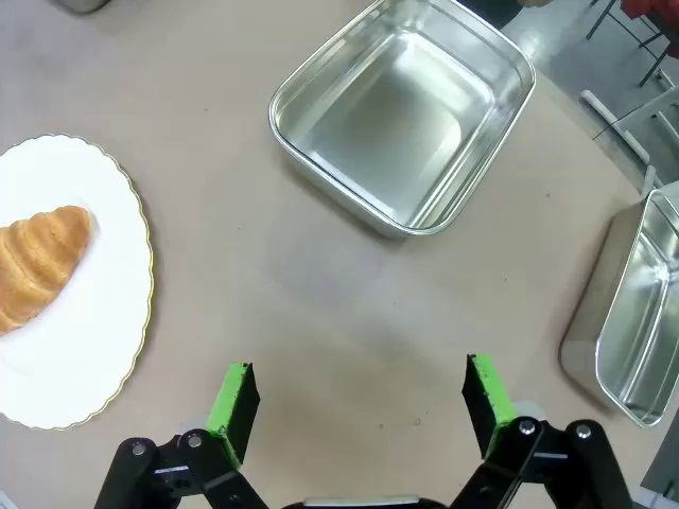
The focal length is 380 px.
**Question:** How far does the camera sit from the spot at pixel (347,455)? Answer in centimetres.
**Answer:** The spot at pixel (347,455) sits about 23.8 centimetres away.

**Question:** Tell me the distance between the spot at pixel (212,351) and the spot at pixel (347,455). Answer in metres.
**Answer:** Close to 0.114 metres.

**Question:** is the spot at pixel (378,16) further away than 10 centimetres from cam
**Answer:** Yes.

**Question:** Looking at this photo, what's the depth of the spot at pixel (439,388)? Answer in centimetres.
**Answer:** 25.1 centimetres from the camera.

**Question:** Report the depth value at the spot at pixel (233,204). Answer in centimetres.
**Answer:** 25.1 centimetres, roughly.

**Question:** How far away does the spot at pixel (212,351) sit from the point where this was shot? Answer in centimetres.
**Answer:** It's about 23.7 centimetres away.

